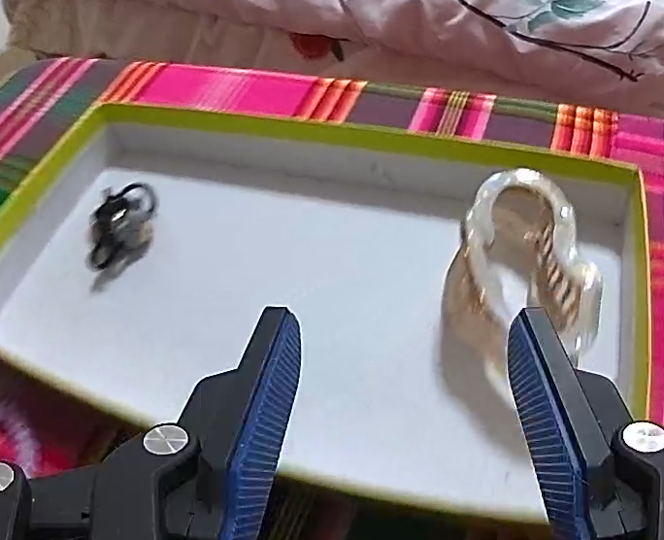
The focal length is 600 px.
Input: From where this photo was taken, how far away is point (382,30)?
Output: Approximately 22.0 in.
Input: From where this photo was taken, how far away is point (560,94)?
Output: Approximately 20.4 in.
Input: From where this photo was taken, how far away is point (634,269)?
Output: Approximately 8.3 in.
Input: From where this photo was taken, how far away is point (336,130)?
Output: Approximately 10.6 in.
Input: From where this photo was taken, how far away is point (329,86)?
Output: Approximately 13.6 in.
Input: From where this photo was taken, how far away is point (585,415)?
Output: Approximately 3.3 in.
